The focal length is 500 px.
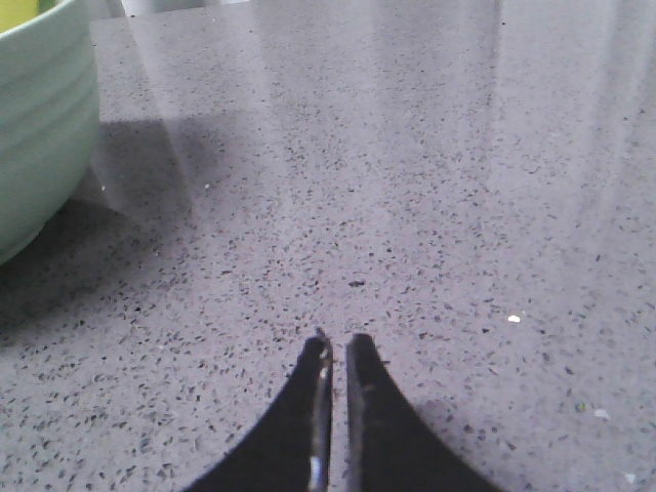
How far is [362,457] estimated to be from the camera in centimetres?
7.0

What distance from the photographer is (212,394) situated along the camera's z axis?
16.0cm

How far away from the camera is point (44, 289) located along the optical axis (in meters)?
0.21

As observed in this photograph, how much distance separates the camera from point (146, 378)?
0.17 meters

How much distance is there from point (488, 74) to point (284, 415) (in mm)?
312

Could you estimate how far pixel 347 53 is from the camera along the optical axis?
40.5 cm

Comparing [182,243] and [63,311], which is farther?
[182,243]

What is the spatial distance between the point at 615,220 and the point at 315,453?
179 millimetres

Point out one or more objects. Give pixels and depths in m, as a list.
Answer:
- bowl (36, 114): 0.179 m

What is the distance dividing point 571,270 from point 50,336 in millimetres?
194

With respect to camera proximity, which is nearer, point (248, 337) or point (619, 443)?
point (619, 443)

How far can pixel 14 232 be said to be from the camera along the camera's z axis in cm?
19.7

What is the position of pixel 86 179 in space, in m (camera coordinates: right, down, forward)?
(-0.138, -0.031, 0.284)

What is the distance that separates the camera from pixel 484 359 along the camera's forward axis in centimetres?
15.8

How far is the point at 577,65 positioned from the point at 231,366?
29.7cm

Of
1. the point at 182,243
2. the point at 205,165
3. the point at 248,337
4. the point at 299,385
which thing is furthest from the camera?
the point at 205,165

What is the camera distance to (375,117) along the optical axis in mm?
306

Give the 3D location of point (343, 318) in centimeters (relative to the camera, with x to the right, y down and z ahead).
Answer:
(0.4, 3.0, 17.9)
